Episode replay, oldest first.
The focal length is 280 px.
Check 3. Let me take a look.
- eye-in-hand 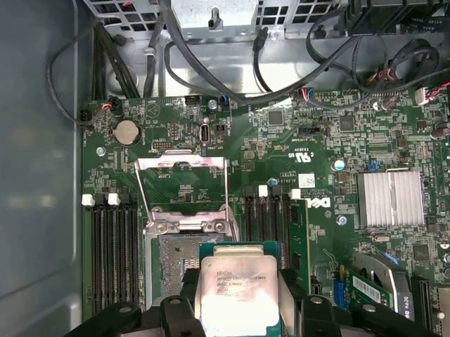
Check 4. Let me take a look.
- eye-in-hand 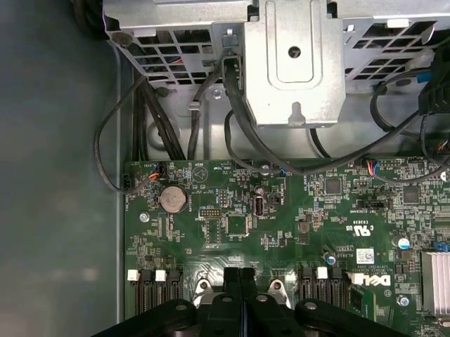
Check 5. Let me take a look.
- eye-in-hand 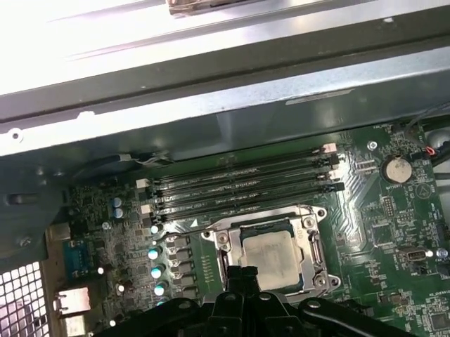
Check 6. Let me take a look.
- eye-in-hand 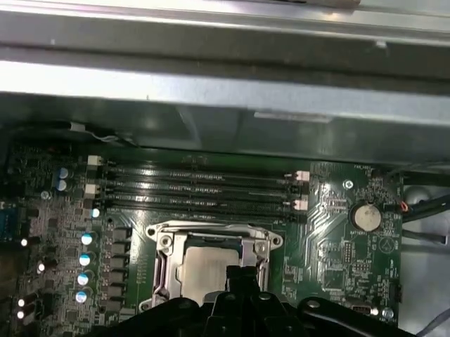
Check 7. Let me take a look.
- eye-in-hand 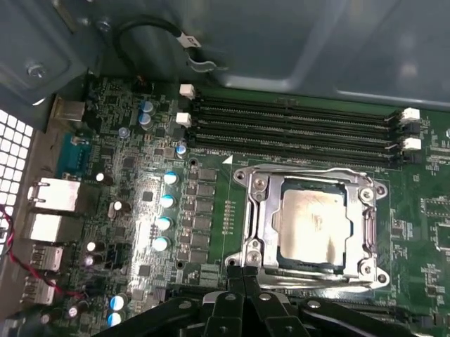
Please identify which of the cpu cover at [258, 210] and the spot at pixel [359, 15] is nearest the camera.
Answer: That would be the spot at pixel [359, 15].
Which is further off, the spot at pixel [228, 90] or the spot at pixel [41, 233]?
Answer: My answer is the spot at pixel [228, 90].
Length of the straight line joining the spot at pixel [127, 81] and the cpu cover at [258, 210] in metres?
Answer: I get 0.129 m.
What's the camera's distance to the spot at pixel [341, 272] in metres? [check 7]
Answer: Roughly 0.168 m.
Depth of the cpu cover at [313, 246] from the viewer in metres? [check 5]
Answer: Estimated at 0.218 m.
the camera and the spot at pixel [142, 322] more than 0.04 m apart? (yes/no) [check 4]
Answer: Yes.
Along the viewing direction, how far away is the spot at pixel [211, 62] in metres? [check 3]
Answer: Approximately 0.249 m.
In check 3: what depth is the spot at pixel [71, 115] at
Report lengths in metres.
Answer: Looks like 0.216 m.
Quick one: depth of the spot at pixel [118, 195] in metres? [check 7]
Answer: Maybe 0.180 m.
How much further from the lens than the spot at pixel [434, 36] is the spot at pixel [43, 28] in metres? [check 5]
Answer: 0.184 m.
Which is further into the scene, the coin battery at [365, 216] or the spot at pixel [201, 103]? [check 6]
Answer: The coin battery at [365, 216] is farther.
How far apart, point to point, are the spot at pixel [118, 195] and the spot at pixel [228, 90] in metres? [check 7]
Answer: 0.103 m or so.
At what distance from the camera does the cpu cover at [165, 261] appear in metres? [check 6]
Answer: It's about 0.202 m away.
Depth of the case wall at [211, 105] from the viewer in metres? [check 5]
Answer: The camera is 0.083 m from the case wall at [211, 105].
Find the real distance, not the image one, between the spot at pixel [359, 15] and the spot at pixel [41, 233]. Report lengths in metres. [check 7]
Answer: Best guess: 0.192 m.
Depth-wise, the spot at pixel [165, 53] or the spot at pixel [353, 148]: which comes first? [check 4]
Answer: The spot at pixel [165, 53] is in front.
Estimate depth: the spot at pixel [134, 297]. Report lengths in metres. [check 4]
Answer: About 0.214 m.
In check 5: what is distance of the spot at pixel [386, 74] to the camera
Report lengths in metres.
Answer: Maybe 0.082 m.
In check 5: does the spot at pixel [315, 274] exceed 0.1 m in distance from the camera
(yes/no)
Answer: Yes.
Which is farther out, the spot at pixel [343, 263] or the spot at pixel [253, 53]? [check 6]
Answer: I'd go with the spot at pixel [343, 263].
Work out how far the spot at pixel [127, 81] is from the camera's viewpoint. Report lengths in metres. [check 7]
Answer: The spot at pixel [127, 81] sits about 0.198 m away.
